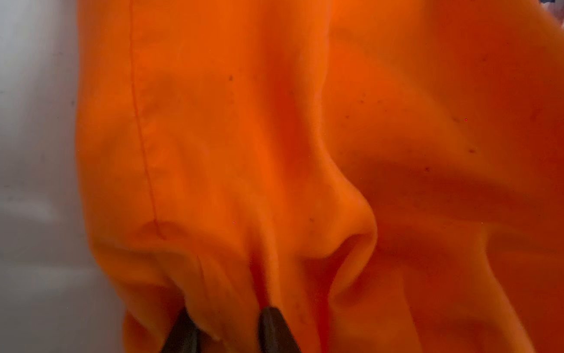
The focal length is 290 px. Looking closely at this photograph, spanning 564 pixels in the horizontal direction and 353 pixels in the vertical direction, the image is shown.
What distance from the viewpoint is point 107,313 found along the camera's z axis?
9.6cm

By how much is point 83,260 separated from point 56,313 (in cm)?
1.7

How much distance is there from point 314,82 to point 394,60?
4.8cm

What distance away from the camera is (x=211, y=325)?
8.4cm

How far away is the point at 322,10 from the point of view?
11.1 centimetres

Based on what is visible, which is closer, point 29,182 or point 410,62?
point 29,182

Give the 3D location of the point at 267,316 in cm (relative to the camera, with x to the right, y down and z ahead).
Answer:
(-0.5, 3.9, 9.0)

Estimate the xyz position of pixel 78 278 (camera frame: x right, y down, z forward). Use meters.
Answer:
(-0.067, 0.032, 0.088)

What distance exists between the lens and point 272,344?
8.1 centimetres

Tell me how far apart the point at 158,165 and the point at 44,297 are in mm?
52

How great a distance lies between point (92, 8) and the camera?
2.96 inches

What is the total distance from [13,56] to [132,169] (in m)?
0.044

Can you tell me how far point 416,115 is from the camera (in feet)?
0.437

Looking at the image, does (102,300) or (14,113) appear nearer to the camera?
(14,113)

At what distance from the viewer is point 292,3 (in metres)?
0.104

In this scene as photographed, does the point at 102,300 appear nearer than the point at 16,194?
No

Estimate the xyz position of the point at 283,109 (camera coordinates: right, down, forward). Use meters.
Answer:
(0.000, -0.023, 0.108)

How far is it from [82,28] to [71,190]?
4.7 centimetres

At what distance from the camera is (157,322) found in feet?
0.286

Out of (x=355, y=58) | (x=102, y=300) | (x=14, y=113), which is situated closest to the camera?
(x=14, y=113)

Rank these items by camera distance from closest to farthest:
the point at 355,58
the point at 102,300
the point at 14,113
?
the point at 14,113 → the point at 102,300 → the point at 355,58

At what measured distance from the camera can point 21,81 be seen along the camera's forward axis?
0.230 feet

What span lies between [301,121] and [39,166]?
8.7 centimetres
